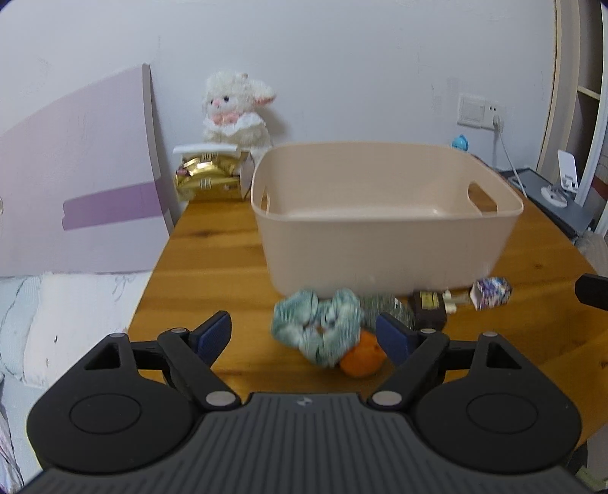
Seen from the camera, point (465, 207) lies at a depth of 370 millimeters.
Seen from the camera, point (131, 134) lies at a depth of 538 millimeters.
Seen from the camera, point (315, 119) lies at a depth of 640 millimeters.
